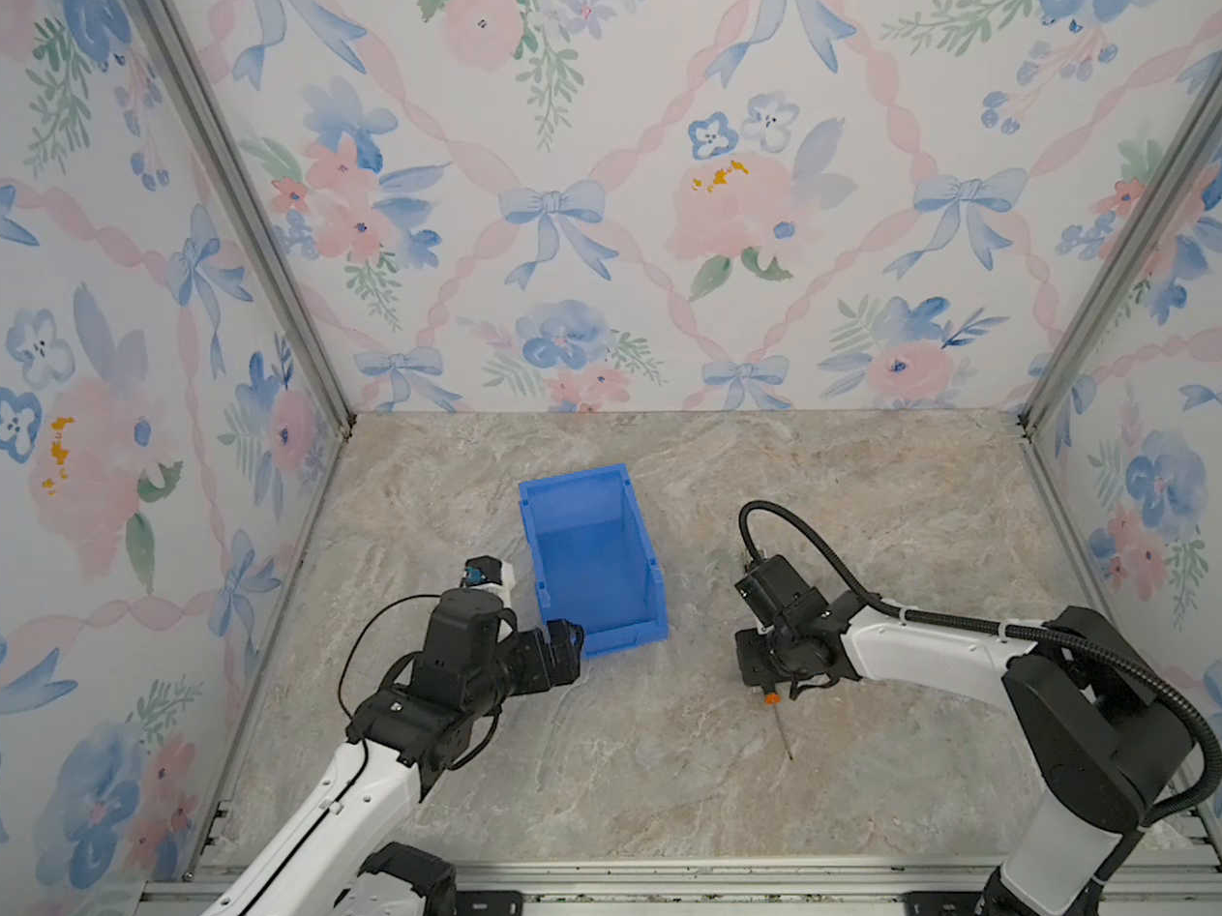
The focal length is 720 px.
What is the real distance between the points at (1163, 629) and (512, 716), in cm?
84.3
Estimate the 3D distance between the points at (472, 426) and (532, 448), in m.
0.116
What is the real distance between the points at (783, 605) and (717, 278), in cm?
53.7
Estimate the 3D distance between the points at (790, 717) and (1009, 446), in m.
0.622
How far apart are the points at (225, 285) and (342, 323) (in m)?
0.198
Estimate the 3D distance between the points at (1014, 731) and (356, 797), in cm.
76.6
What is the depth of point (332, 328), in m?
1.121
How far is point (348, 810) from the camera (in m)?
0.510
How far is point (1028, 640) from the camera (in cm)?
52.1
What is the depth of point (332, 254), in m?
1.024
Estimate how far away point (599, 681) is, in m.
0.933
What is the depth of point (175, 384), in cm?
84.5
